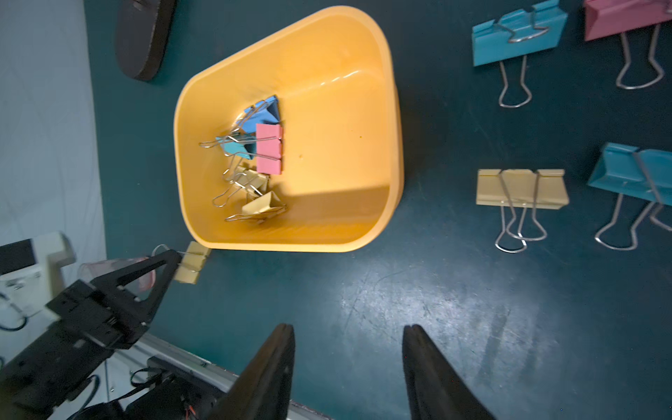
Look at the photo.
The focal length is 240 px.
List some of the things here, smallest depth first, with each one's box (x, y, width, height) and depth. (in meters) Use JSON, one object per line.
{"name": "blue binder clip", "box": [472, 0, 95, 108], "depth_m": 0.162}
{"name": "yellow plastic bin", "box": [174, 6, 229, 246], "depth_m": 0.236}
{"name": "blue binder clip", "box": [239, 96, 41, 38], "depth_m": 0.257}
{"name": "pink binder clip", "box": [256, 124, 26, 50], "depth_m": 0.266}
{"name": "teal binder clip", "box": [221, 141, 33, 19], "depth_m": 0.278}
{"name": "black plastic object", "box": [115, 0, 60, 81], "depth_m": 0.363}

